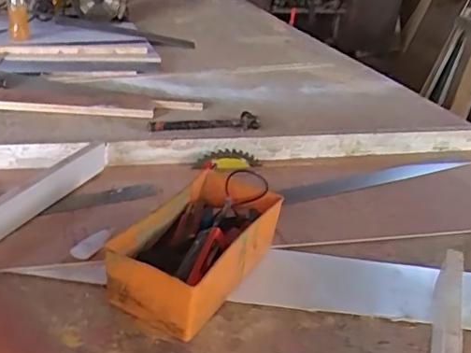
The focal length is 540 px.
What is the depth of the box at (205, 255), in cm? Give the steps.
Opposite edges: (251, 170), (129, 313)
True size across the line of sight ≈ 23.5 cm
Size in the image = √((251 − 129)² + (313 − 170)²) = 188 px
Distance from the camera = focal length × true size ÷ size in the image = 540 × 23.5 ÷ 188 = 67.5 cm
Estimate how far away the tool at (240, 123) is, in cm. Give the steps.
Opposite edges: (150, 122), (259, 119)
True size across the line of sight ≈ 23.2 cm
Size in the image = √((259 − 150)² + (122 − 119)²) = 109 px
Distance from the camera = focal length × true size ÷ size in the image = 540 × 23.2 ÷ 109 = 114.9 cm
